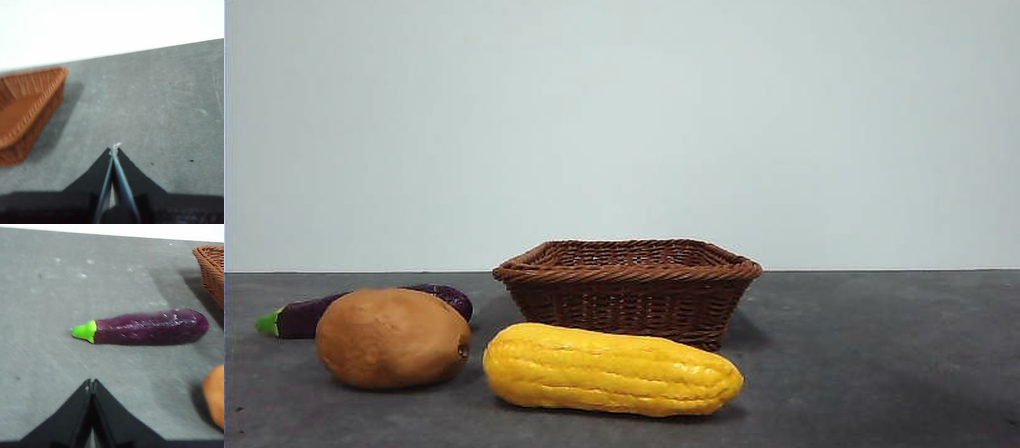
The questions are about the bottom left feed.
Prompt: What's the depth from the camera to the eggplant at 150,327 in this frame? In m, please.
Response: 0.323 m or so.

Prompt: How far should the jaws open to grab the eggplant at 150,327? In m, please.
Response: Close to 0.040 m.

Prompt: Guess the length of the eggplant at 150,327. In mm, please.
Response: close to 172 mm

